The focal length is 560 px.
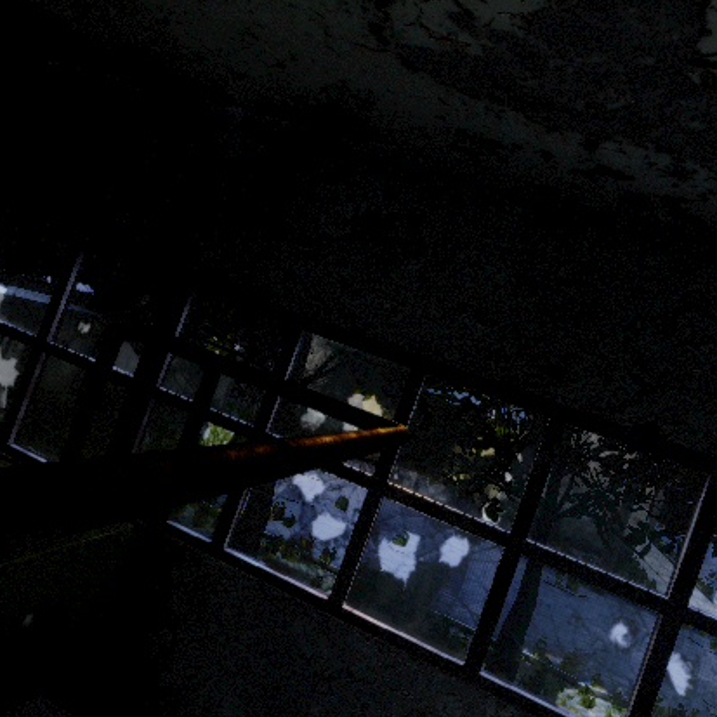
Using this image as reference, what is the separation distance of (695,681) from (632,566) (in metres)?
11.1

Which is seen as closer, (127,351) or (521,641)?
(521,641)

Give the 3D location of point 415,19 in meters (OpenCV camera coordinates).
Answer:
(0.35, -2.02, 3.28)

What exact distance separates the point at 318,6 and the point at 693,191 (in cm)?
297

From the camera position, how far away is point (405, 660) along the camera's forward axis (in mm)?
4830

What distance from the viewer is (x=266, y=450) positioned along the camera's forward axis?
1.62m

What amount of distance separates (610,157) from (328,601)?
174 inches

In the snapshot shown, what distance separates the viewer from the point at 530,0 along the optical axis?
9.08 ft

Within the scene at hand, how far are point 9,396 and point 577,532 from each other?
2281 centimetres

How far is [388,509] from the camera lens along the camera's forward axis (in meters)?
20.6

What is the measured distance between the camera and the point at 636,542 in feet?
27.1

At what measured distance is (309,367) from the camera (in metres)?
29.7

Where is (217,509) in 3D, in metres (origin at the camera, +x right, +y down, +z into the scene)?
(-3.42, 3.74, 14.01)

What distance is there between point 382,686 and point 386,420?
106 inches

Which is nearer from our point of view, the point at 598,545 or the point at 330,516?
the point at 330,516

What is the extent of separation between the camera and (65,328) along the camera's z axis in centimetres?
1639

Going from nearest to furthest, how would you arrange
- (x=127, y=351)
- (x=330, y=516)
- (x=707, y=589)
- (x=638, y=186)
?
(x=638, y=186), (x=330, y=516), (x=127, y=351), (x=707, y=589)

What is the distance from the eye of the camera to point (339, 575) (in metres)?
5.11

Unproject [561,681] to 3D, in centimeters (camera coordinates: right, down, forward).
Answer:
(413, 652, 1102)

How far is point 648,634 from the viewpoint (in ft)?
53.8

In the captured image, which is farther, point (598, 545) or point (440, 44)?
point (598, 545)

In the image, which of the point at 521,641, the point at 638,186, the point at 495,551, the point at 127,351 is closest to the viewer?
the point at 638,186

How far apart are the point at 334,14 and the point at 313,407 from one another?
2.56m
